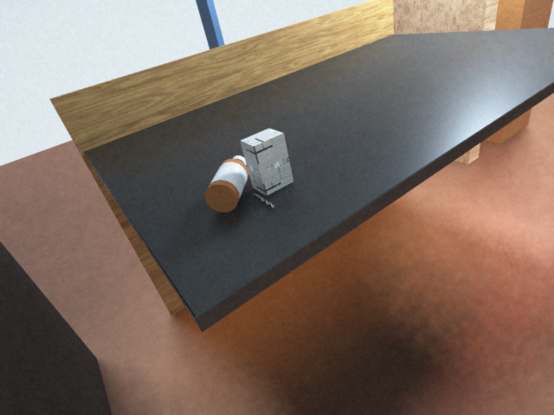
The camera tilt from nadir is 58 deg.
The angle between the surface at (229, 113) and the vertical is 90 deg.
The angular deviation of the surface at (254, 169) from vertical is 1 deg.
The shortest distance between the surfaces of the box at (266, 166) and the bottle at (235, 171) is 0.6 cm.
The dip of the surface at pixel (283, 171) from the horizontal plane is 90 deg.
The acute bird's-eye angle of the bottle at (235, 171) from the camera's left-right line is 82 deg.
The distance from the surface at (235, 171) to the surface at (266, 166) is 5.9 cm.
